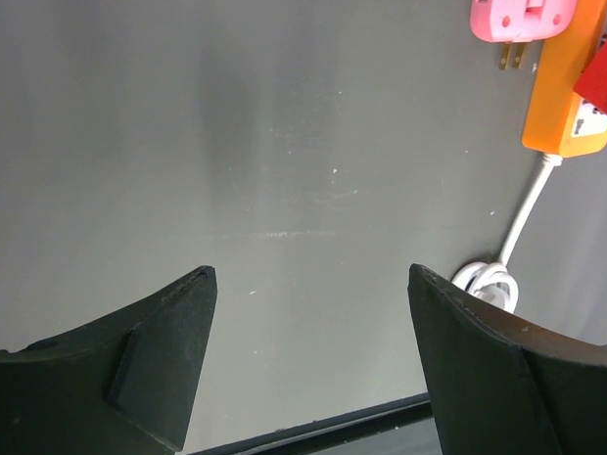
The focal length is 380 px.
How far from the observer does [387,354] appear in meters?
0.325

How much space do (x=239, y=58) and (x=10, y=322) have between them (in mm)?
178

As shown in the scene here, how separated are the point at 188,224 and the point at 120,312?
0.378 ft

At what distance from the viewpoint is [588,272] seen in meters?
0.391

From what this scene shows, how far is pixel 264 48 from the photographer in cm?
18.4

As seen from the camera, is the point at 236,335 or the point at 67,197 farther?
the point at 236,335

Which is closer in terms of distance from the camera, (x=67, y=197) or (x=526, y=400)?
(x=526, y=400)

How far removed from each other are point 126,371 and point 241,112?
14.4 centimetres

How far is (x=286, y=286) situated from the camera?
253 millimetres

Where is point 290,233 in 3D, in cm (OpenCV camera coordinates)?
(-0.8, 0.4, 23.6)

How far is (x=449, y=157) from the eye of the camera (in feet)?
0.839

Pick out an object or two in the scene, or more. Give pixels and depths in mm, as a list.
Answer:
- strip (563, 98): 236 mm

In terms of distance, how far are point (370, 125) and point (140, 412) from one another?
187mm

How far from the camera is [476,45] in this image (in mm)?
225

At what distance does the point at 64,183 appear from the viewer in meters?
0.178

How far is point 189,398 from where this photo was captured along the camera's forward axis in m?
0.119

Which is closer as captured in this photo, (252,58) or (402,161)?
(252,58)

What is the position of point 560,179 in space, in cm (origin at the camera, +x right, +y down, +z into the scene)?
(21.2, -4.0, 30.8)
